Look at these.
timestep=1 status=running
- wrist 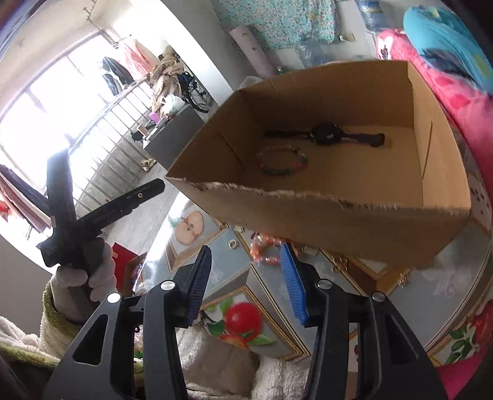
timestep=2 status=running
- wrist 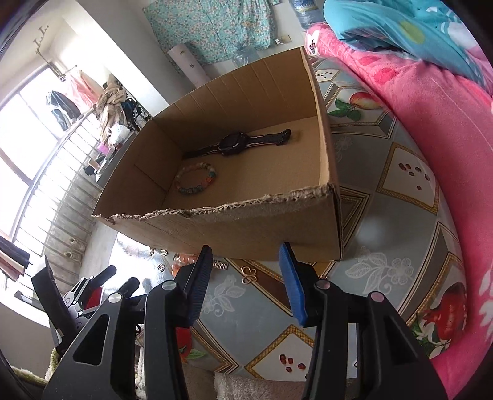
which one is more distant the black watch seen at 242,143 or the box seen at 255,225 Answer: The black watch
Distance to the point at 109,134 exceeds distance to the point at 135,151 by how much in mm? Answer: Approximately 1220 millimetres
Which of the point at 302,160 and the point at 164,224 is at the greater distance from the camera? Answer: The point at 302,160
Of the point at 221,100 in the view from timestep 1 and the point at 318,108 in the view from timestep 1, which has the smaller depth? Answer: The point at 318,108 in the view from timestep 1
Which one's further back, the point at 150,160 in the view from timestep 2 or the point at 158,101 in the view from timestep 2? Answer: The point at 158,101 in the view from timestep 2
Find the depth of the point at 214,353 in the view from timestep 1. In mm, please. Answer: Approximately 194 millimetres
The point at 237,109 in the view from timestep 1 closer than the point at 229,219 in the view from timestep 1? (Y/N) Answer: N
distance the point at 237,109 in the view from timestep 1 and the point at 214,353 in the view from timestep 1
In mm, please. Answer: Approximately 388 millimetres
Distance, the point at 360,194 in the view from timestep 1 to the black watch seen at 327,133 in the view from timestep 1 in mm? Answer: Approximately 116 millimetres
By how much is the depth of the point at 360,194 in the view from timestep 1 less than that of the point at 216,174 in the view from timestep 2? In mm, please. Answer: 94 millimetres
